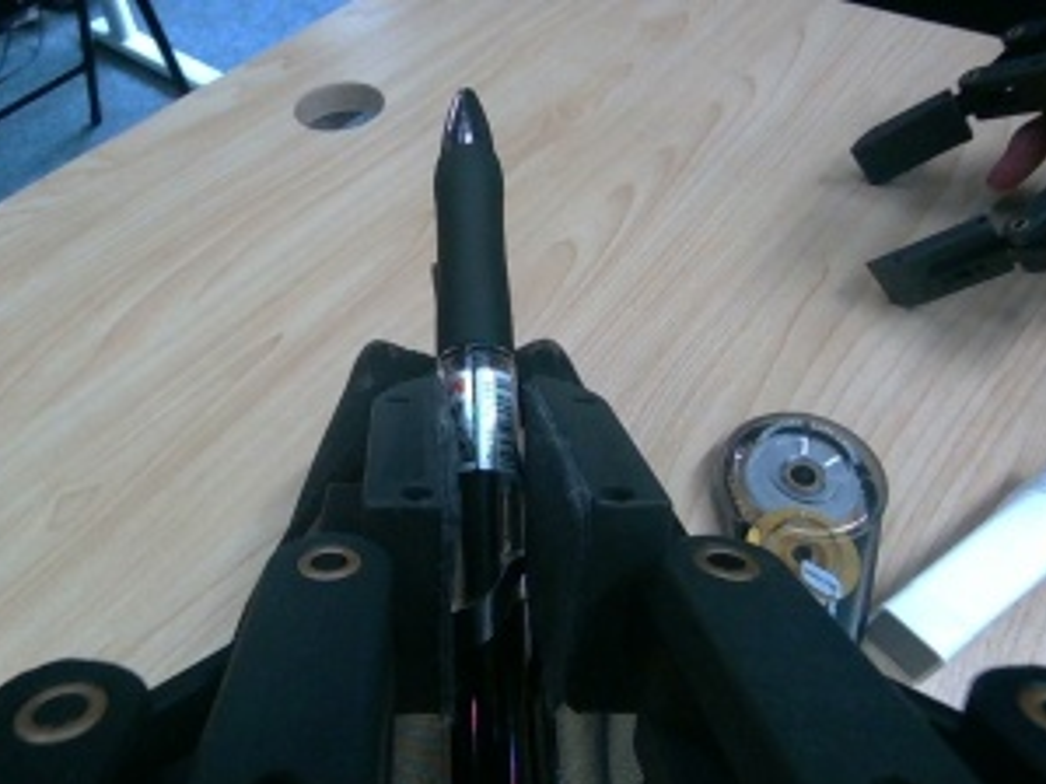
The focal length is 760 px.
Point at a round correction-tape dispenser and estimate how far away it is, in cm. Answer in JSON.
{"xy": [802, 502], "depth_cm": 23.0}
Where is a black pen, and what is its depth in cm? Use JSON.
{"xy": [470, 229], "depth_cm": 13.5}
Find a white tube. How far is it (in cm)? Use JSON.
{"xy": [1012, 547], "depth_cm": 20.6}
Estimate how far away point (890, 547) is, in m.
0.233
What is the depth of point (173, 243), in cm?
35.6
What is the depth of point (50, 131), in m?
1.521
